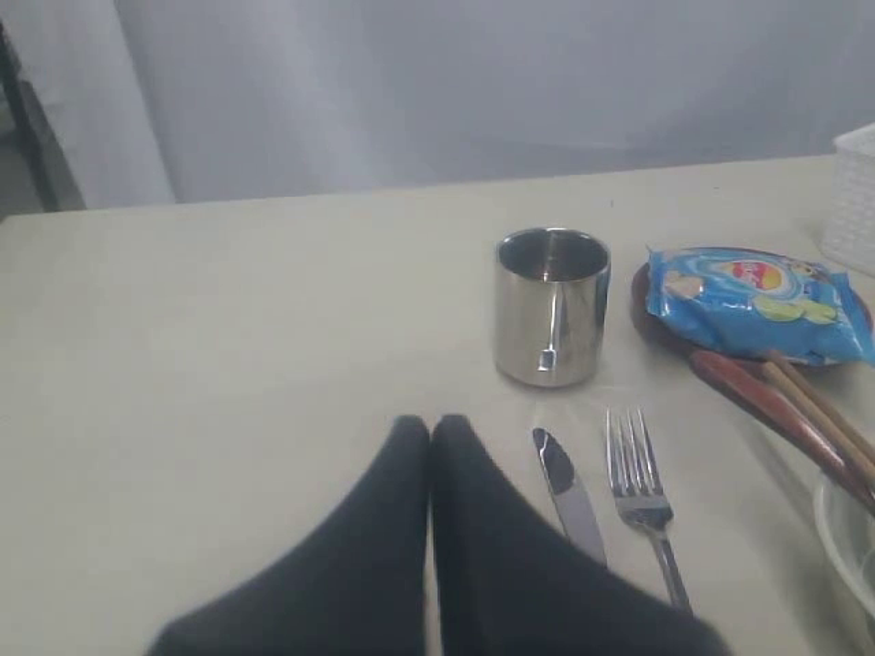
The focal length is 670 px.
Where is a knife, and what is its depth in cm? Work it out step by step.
Pixel: (569, 491)
Endpoints: (552, 502), (584, 491)
Apparent span = sqrt((584 - 552)**2 + (502 - 491)**2) = 34 px
Real span ~ 1.8 cm
Depth = focal length * real span / apparent span = 670 * 1.8 / 34 = 35.5 cm
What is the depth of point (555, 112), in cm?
79.7
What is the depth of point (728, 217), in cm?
61.0
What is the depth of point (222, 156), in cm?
78.7
